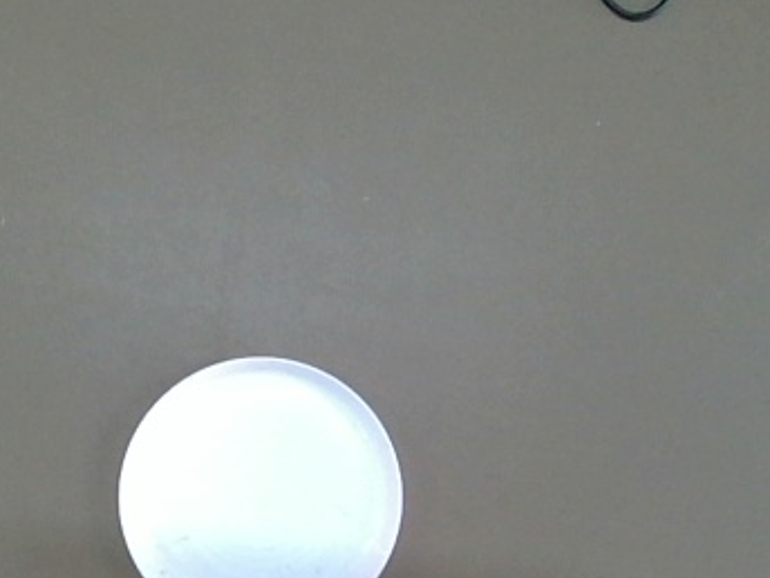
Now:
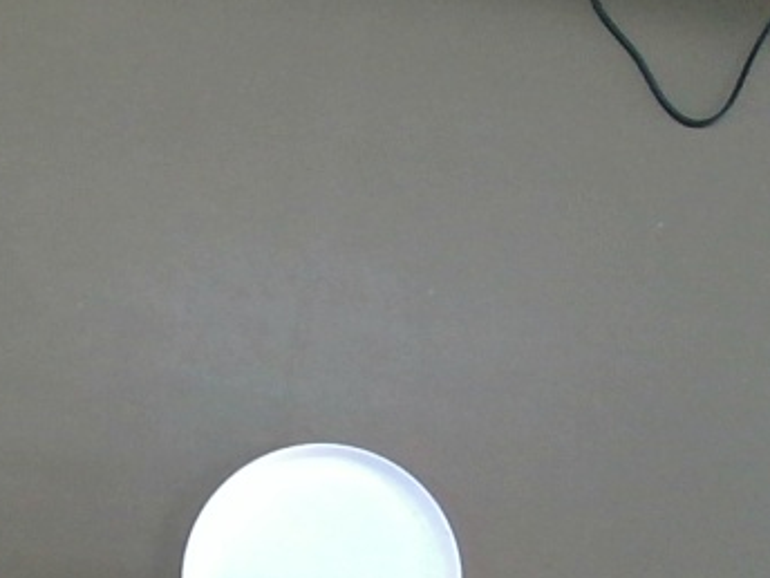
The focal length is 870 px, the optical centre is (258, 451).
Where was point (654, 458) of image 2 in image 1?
[594, 363]
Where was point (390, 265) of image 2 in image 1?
[323, 171]
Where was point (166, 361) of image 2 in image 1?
[95, 277]
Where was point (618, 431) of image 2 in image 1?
[558, 337]
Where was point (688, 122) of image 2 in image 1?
[626, 14]
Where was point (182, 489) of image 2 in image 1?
[116, 409]
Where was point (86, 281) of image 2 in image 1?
[8, 194]
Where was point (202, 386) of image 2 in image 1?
[133, 302]
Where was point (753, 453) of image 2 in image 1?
[691, 356]
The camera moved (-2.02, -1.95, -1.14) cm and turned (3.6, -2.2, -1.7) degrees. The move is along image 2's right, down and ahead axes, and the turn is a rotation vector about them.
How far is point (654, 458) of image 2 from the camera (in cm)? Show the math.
Match in image 1: (594, 363)
Lens distortion: small
Without the rotation = (594, 363) rotated by (-3.6, 2.2, 1.7) degrees = (633, 428)
Parallax in y = 428 − 458 = -30 px
Pixels from centre = 428 − 451 = -23 px
Depth = (focal length × move down − pixels from centre × move ahead) / parallax = (870 × (-1.95) − (-23) × (-1.14)) / (-30) = (-1696.5 − 26.22) / (-30) = -1722.72 / (-30) = 57.4 cm
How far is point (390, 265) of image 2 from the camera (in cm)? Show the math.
Match in image 1: (323, 171)
Lens distortion: small
Without the rotation = (323, 171) rotated by (-3.6, 2.2, 1.7) degrees = (363, 232)
Parallax in y = 232 − 265 = -33 px
Pixels from centre = 232 − 451 = -219 px
Depth = (focal length × move down − pixels from centre × move ahead) / parallax = (870 × (-1.95) − (-219) × (-1.14)) / (-33) = (-1696.5 − 249.66) / (-33) = -1946.16 / (-33) = 59.0 cm
